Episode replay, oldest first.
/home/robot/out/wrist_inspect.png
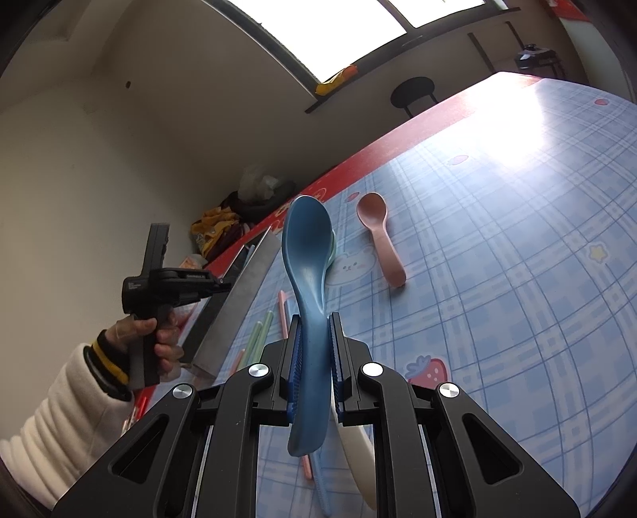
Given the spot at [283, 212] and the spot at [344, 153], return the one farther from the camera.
The spot at [344, 153]
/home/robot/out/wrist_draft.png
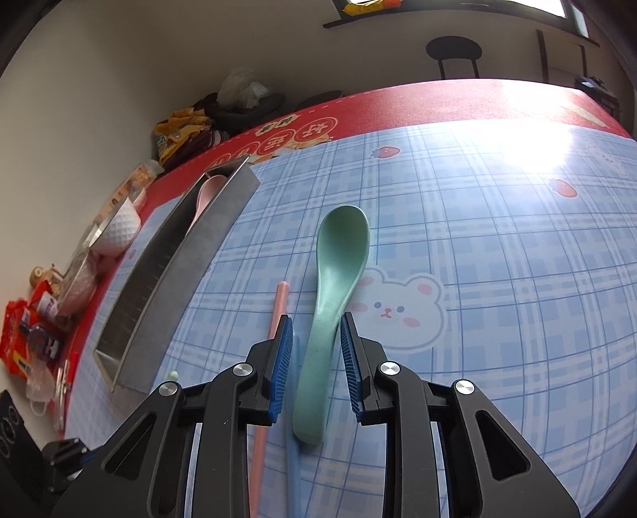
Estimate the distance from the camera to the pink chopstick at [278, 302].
0.164 meters
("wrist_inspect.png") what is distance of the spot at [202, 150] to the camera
1.301 meters
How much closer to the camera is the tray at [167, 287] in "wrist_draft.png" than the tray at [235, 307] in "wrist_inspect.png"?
0.146 meters
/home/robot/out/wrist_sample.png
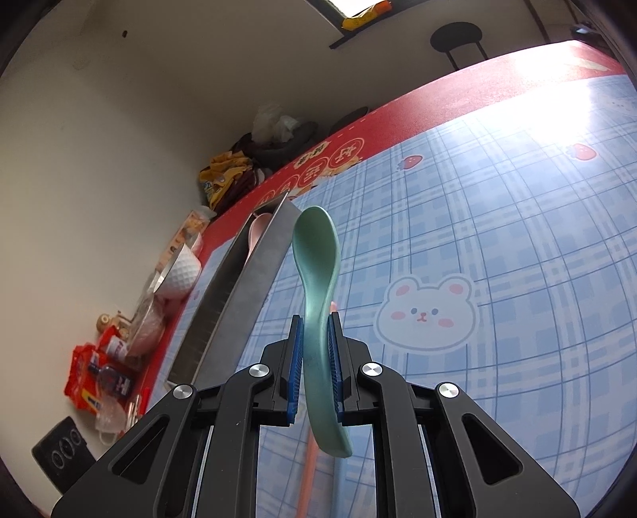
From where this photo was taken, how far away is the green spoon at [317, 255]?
0.142 meters
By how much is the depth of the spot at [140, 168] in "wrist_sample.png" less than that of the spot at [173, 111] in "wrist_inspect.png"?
0.322 meters
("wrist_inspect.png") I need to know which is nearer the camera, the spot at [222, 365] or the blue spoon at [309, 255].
The blue spoon at [309, 255]
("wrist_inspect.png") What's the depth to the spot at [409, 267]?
0.190 meters
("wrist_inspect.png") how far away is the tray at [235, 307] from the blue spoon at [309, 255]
0.229 meters
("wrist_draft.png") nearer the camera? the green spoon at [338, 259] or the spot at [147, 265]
The green spoon at [338, 259]
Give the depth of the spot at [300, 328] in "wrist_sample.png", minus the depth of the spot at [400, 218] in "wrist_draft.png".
-0.060 meters
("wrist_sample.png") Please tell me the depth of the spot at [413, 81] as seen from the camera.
0.798 meters
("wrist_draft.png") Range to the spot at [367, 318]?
0.136 meters
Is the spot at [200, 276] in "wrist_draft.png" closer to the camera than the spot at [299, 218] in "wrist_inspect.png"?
No
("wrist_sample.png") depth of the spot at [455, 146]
0.193 meters
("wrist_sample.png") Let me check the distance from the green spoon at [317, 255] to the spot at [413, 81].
1.130 meters
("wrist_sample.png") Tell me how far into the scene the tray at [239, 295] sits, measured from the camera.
0.240 meters
